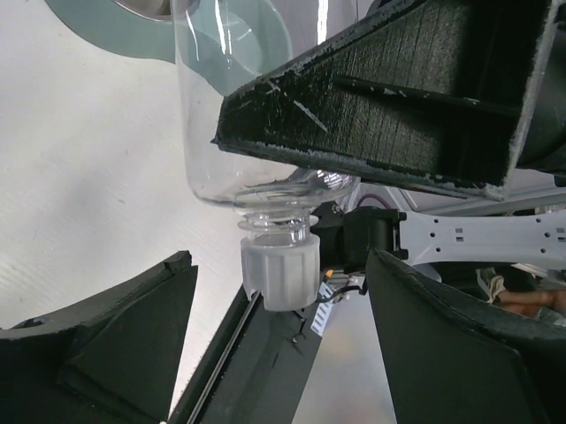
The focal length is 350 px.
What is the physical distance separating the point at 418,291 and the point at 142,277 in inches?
3.26

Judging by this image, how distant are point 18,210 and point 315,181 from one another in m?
0.28

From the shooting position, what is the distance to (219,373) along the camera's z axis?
388 millimetres

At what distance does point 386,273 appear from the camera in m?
0.12

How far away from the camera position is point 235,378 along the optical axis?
15.71 inches

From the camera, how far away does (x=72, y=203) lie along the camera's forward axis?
0.31 m

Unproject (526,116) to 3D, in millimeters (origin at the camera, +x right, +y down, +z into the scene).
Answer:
(66, -28, 94)

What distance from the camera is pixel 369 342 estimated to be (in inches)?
23.42

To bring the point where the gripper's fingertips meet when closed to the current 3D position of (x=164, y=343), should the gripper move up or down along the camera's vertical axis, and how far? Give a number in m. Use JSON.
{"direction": "down", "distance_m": 0.023}

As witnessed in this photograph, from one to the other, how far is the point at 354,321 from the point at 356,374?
0.277ft

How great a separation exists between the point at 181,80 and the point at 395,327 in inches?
14.88

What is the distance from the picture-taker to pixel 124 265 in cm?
33.2

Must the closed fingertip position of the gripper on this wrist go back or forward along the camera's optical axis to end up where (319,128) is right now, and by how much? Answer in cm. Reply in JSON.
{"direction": "back", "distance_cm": 4.8}

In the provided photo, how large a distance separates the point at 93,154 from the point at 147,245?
0.332 ft

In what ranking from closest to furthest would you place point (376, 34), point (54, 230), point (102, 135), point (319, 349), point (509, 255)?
point (376, 34)
point (54, 230)
point (102, 135)
point (509, 255)
point (319, 349)

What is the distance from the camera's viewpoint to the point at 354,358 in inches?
22.03

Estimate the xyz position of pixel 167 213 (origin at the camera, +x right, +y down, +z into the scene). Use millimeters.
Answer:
(-126, -4, 372)

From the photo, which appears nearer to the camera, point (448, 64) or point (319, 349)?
point (448, 64)

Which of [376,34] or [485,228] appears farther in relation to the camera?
[485,228]

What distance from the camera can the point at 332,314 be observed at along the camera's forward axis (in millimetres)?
540

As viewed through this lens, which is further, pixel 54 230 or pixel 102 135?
pixel 102 135

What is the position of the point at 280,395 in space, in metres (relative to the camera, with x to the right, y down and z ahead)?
(-0.006, 0.227, 0.440)

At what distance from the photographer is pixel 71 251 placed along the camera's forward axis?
0.992 feet

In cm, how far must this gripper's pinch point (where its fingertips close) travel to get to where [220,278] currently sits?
27.2

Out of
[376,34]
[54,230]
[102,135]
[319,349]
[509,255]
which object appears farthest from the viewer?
[319,349]

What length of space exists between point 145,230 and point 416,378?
1.032 feet

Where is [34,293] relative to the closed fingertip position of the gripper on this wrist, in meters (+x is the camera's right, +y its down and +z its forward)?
(-0.203, 0.045, 0.130)
